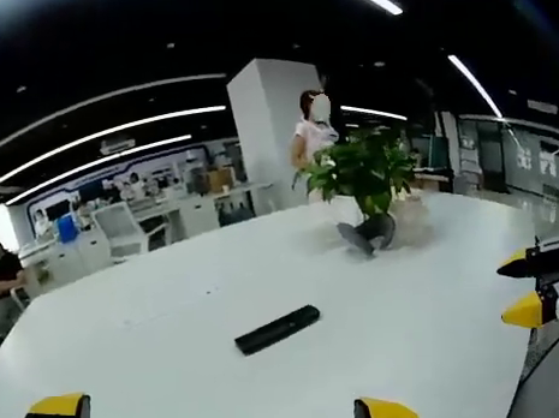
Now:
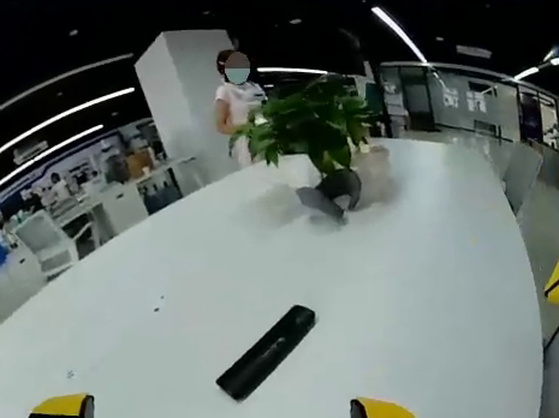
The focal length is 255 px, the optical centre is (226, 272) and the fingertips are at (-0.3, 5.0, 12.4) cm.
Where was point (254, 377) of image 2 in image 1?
[263, 343]
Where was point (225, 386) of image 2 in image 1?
[239, 343]
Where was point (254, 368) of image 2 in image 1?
[264, 337]
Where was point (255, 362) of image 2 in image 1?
[266, 333]
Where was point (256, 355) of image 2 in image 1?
[269, 330]
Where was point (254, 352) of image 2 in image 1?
[268, 327]
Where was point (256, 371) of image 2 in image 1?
[266, 339]
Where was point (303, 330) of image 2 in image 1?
[309, 321]
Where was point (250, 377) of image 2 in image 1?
[260, 342]
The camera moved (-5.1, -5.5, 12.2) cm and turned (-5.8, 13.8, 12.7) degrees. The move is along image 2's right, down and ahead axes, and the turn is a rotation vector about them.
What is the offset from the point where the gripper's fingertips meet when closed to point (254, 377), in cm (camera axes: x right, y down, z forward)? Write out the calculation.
Same point in image 1: (263, 343)
Lens distortion: too large to triangulate
Depth ≈ 27.1 cm
Right of the camera ≈ 3.2 cm
Down from the camera ≈ 11.9 cm
From the fingertips = (right, down, depth) - fingertips = (3.2, 11.9, 27.1) - (-0.3, 5.0, 12.4) = (3.5, 6.9, 14.7) cm
Would closing now pinch that exact spot? no
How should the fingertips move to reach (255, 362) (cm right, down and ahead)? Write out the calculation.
Same point in image 1: (266, 333)
Lens distortion: small
With the camera's turn undone = (266, 333) rotated by (5.8, -13.8, -12.7) degrees = (214, 302)
Shift in y = 302 - 362 = -60 px
Pixels from centre = 302 - 272 = 30 px
Depth = (focal length × move down - pixels from centre × move ahead) / shift = (255 × (-5.5) - 30 × 12.2) / (-60) = (-1402.5 - 366) / (-60) = -1768.5 / (-60) = 29.5 cm
Right of the camera ≈ 3.5 cm
Down from the camera ≈ 10.9 cm
From the fingertips = (right, down, depth) - fingertips = (3.5, 10.9, 29.5) - (-0.3, 5.0, 12.4) = (3.8, 5.9, 17.1) cm
Would closing now pinch that exact spot? no
